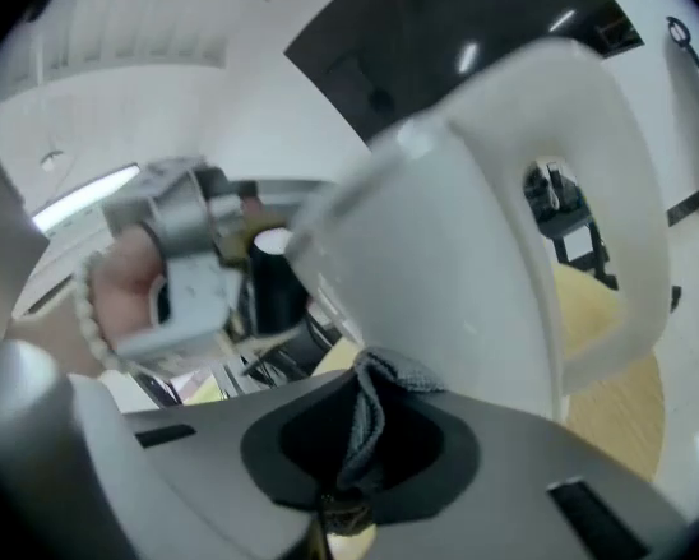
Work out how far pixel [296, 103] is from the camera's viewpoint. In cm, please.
93.4
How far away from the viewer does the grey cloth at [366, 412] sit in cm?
7.1
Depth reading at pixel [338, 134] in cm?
95.3
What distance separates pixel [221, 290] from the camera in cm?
10.7
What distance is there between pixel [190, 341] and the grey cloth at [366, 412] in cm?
10.3
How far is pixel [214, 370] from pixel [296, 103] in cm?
156.1
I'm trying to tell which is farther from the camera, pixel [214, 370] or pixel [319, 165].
pixel [319, 165]
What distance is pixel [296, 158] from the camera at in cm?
114.8
